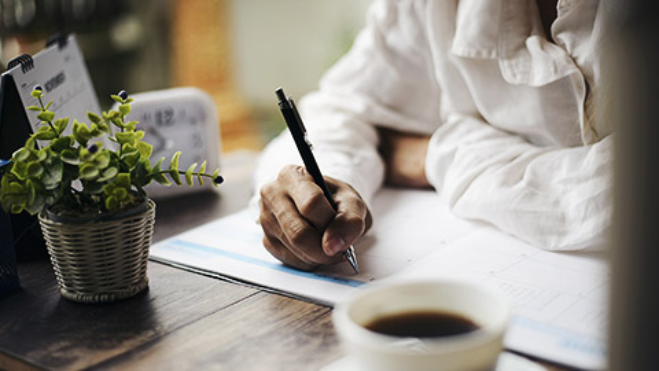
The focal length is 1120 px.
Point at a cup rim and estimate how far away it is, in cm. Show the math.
Position in the image: (426, 344)
Edge pixels: (334, 323), (510, 318)
Apparent size = sqrt((510 - 334)**2 + (323 - 318)**2) = 176 px
Actual size ~ 9.2 cm
Depth = focal length * actual size / apparent size = 1120 * 9.2 / 176 = 58.5 cm
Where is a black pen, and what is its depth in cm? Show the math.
Position in the image: (308, 155)
Edge pixels: (279, 88), (357, 272)
Apparent size = sqrt((357 - 279)**2 + (272 - 88)**2) = 200 px
Actual size ~ 14.5 cm
Depth = focal length * actual size / apparent size = 1120 * 14.5 / 200 = 81.2 cm
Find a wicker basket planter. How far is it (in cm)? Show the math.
Position in the image: (100, 253)
Edge pixels: (51, 261), (150, 245)
Apparent size = sqrt((150 - 51)**2 + (261 - 245)**2) = 100 px
Actual size ~ 6.7 cm
Depth = focal length * actual size / apparent size = 1120 * 6.7 / 100 = 75.0 cm
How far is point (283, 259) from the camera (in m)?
0.800
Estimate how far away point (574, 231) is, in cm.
78.6
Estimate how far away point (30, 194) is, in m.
0.726
